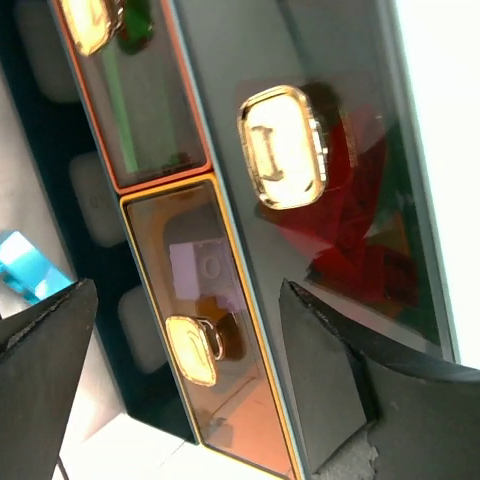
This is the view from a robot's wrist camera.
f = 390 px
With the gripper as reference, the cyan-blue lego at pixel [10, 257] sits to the left.
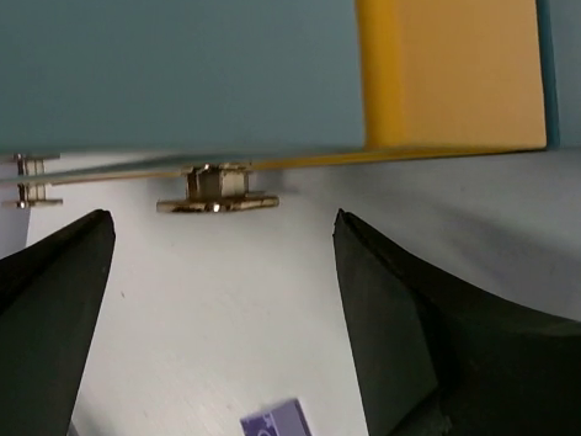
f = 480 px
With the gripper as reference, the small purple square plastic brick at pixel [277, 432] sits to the right.
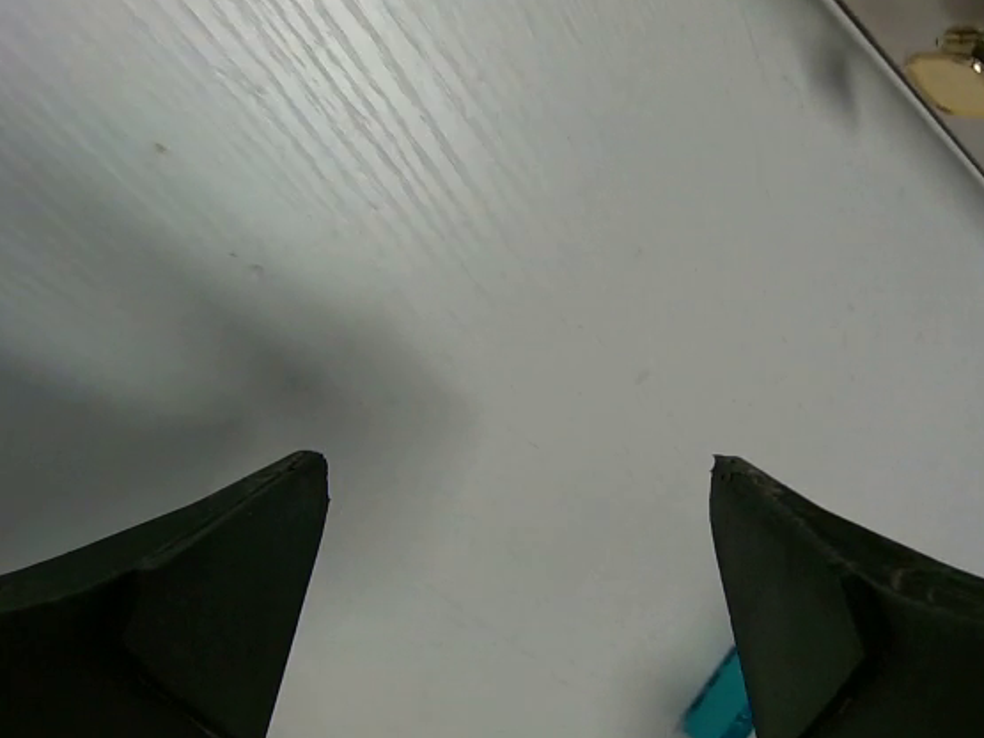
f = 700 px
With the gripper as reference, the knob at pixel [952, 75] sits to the right.
